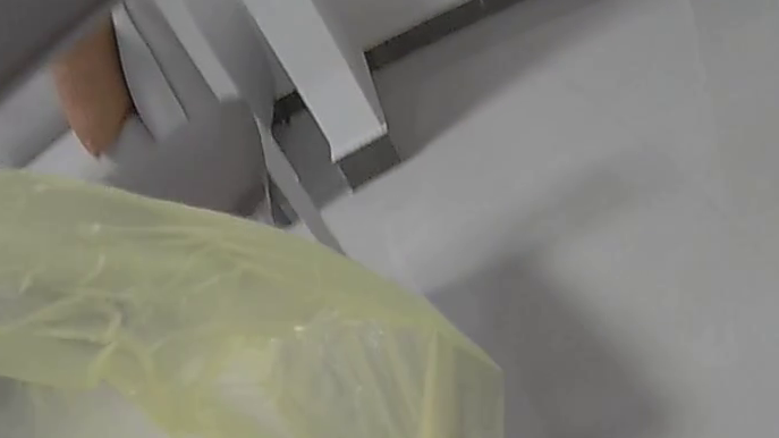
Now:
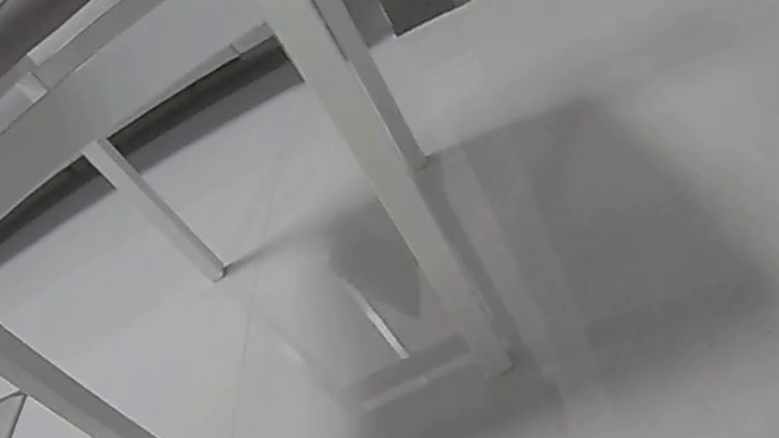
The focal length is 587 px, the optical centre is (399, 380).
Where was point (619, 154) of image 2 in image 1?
[542, 307]
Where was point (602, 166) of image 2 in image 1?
[529, 318]
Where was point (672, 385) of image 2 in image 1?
out of view
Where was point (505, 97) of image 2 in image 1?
[449, 254]
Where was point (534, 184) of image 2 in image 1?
[477, 336]
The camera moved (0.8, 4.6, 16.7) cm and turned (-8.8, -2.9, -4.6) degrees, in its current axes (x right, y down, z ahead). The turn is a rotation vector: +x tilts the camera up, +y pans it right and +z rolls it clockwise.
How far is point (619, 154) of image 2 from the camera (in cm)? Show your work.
In image 1: (542, 307)
Lens distortion: too large to triangulate
Estimated depth ≈ 61.4 cm
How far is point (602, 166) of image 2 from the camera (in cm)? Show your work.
In image 1: (529, 318)
Lens distortion: too large to triangulate
Estimated depth ≈ 61.5 cm
